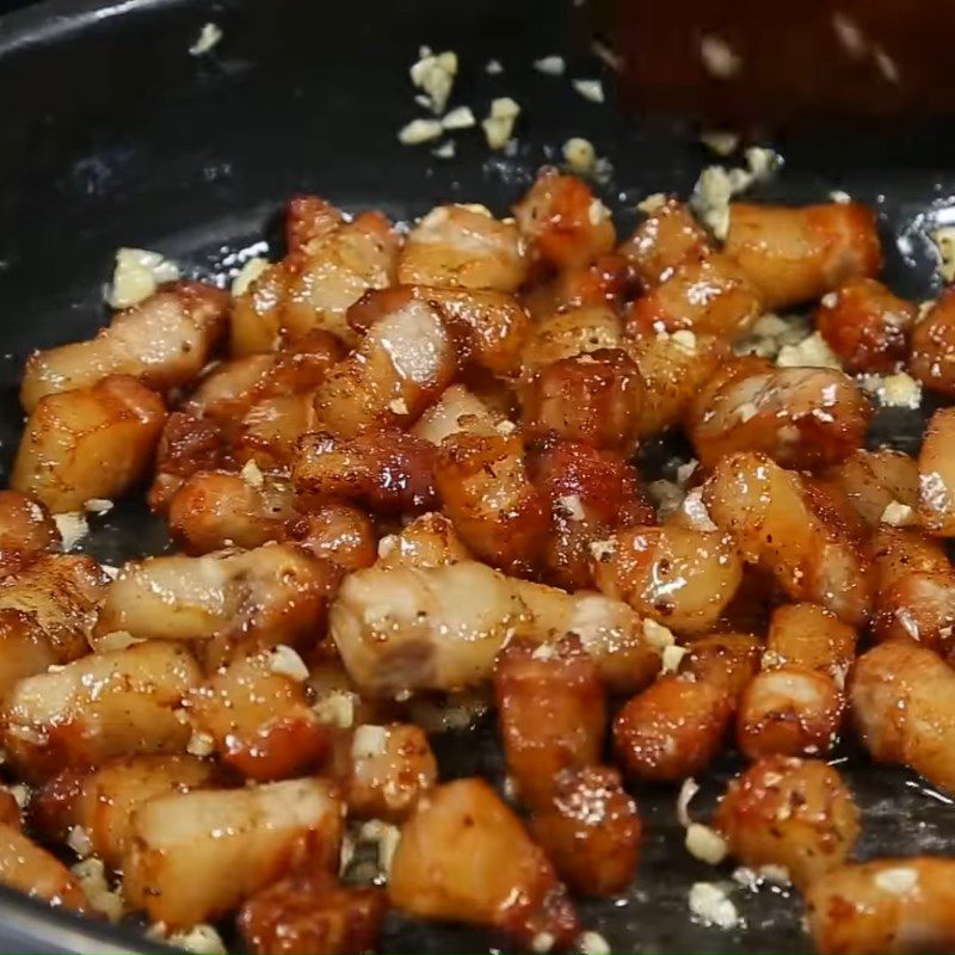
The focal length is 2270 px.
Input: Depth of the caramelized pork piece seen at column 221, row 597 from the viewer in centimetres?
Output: Around 30.8 cm
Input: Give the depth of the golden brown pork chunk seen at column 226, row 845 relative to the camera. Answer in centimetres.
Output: Around 28.1 cm
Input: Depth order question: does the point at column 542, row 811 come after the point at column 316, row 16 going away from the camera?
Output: No
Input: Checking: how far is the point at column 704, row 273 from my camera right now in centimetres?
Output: Around 36.5 cm
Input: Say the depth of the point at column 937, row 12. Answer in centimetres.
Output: Around 37.3 cm
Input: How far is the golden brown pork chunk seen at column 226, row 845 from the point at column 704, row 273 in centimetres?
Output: Around 13.3 cm
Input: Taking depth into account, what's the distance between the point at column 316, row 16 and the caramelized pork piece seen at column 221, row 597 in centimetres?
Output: Around 12.2 cm
